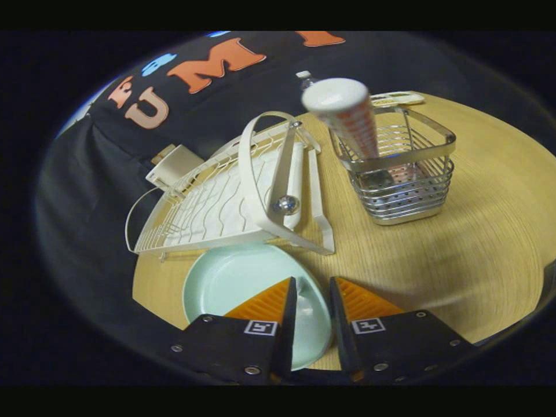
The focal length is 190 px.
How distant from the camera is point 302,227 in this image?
223 millimetres

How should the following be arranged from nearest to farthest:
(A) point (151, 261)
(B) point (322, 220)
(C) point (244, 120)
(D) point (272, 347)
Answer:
(D) point (272, 347), (B) point (322, 220), (A) point (151, 261), (C) point (244, 120)

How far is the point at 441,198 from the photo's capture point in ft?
0.356

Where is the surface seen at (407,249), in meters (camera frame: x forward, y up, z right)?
(0.133, -0.041, 0.111)

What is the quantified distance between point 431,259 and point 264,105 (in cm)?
66.1

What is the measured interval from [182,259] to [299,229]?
275 mm

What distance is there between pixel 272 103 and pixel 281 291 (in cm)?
64.1

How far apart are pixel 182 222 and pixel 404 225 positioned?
0.458 metres

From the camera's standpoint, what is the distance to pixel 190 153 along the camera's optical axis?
2.060 feet

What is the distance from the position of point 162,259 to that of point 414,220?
52.3cm

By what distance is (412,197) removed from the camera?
0.118 meters

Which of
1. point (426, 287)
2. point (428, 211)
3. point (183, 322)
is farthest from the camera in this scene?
point (183, 322)

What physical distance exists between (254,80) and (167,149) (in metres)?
0.395

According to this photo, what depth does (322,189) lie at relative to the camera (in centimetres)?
23.8

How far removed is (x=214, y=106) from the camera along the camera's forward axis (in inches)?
22.39

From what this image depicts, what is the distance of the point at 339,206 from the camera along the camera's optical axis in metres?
0.207

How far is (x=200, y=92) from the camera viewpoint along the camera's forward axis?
516 millimetres

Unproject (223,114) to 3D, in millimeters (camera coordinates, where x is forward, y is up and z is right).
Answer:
(598, 391, -211)

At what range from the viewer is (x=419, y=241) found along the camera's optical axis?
0.425ft

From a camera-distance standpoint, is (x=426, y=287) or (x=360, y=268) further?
(x=360, y=268)

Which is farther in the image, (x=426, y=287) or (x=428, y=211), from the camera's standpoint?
(x=428, y=211)

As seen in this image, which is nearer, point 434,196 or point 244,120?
point 434,196

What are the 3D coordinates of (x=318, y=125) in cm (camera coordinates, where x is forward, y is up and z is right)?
(35.9, 20.3, 7.9)
